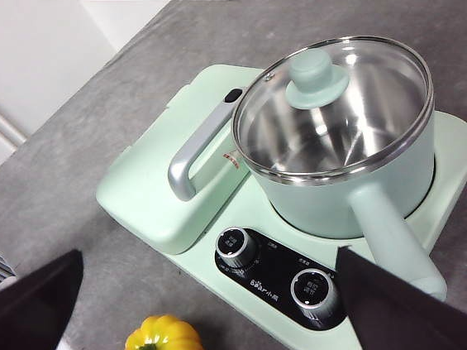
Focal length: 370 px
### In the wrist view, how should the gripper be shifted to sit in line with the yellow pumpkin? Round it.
2 inches left and 8 inches down should do it.

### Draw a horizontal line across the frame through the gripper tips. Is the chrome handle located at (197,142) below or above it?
In the frame, the chrome handle located at (197,142) is above the gripper tips.

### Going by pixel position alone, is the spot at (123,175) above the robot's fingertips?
Yes.

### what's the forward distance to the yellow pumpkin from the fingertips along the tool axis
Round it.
Approx. 6 inches.

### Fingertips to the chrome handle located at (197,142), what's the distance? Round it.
10 inches in a straight line.

